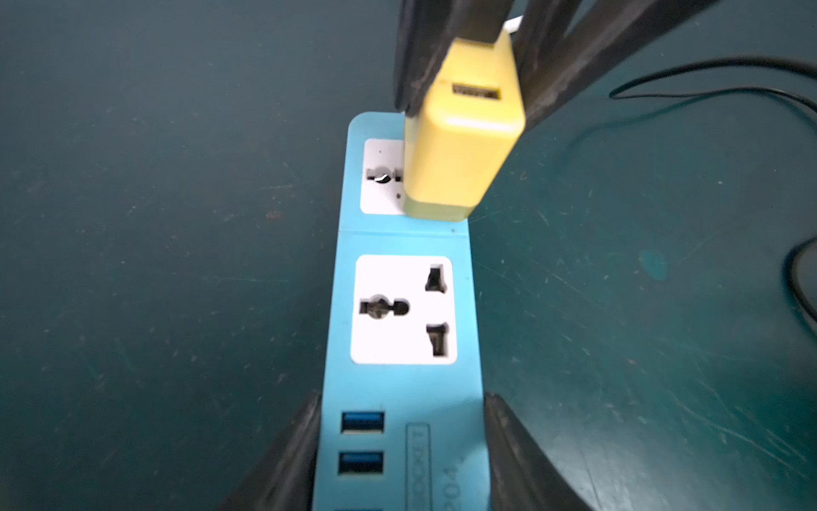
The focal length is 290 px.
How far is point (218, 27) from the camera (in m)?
0.190
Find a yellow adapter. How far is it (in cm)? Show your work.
Location: (466, 126)
Endpoints: (422, 102), (508, 154)
Apparent span = sqrt((508 - 422)^2 + (154 - 102)^2) = 100 px
Real span: about 2.5 cm
Depth = focal length * real span / apparent span = 290 * 2.5 / 100 = 7.2 cm
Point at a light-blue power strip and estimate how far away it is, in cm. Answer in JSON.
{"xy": [401, 446], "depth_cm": 7.7}
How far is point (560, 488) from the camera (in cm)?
6.1
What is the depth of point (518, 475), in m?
0.068
